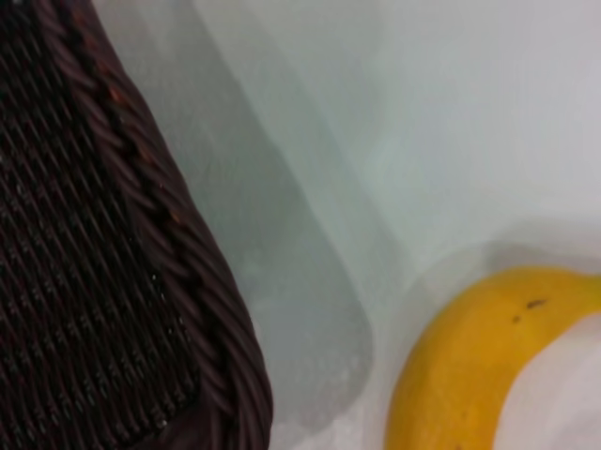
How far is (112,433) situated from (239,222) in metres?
0.10

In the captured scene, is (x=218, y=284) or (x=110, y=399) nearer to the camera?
(x=218, y=284)

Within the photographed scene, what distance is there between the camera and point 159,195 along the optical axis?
156 mm

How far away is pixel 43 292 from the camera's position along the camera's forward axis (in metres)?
0.25

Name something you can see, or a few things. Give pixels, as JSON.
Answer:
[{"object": "banana", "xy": [460, 366]}]

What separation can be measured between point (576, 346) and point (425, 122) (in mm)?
118

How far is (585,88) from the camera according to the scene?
274mm

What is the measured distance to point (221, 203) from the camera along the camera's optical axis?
0.862 ft

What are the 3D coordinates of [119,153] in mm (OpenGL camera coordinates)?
(-52, 21, -160)

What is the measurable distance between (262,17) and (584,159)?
170 millimetres

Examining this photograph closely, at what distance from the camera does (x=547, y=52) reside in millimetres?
280

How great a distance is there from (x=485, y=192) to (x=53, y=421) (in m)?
0.21

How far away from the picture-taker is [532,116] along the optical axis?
270 millimetres

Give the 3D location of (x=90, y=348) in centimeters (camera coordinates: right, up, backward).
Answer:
(-9.1, -5.2, -24.2)

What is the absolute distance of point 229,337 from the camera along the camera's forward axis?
0.14 meters

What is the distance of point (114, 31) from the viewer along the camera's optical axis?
0.955ft
